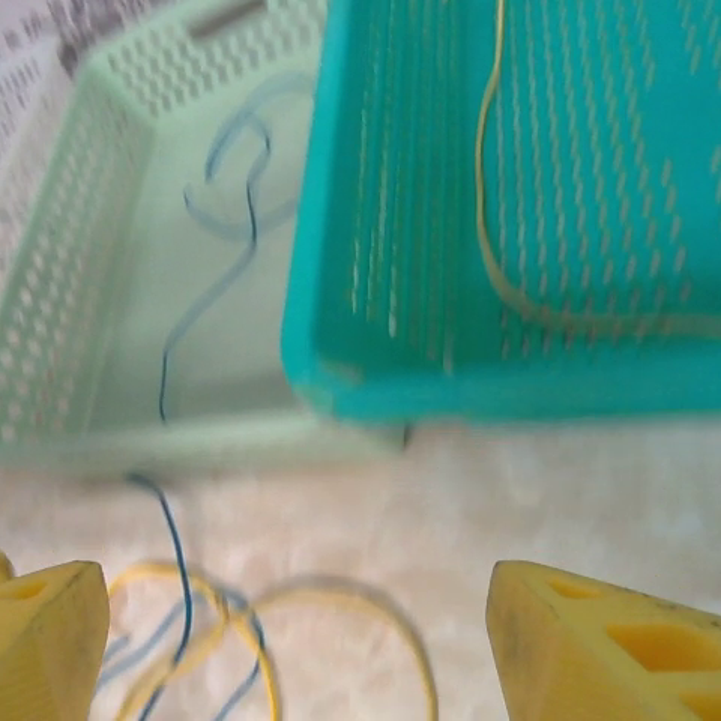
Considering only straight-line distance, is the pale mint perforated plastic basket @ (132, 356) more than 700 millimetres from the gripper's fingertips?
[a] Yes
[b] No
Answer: [b] No
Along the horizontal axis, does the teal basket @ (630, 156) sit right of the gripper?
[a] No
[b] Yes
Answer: [b] Yes
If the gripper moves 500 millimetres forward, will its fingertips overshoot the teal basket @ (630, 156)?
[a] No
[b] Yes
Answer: [b] Yes
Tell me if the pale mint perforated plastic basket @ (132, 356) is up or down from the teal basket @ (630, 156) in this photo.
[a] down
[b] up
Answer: [a] down
